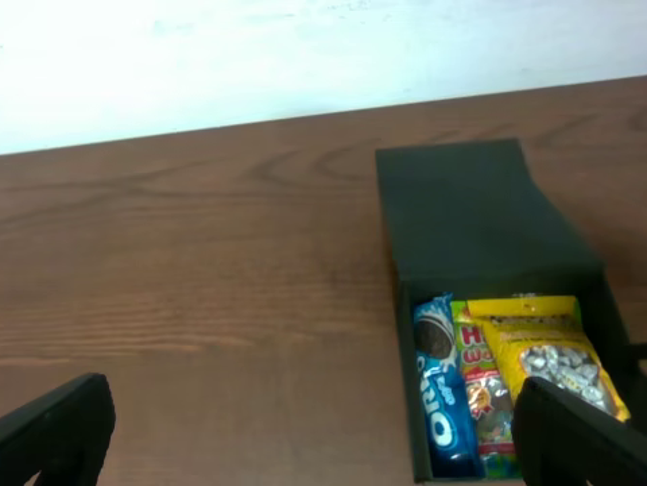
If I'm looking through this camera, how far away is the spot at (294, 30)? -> 0.593 meters
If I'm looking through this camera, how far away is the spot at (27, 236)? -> 0.602 meters
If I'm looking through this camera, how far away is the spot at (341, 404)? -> 0.465 meters
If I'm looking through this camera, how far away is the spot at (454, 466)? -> 0.393 meters
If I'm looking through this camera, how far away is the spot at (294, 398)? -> 0.471 meters
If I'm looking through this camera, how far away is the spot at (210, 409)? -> 0.471 meters
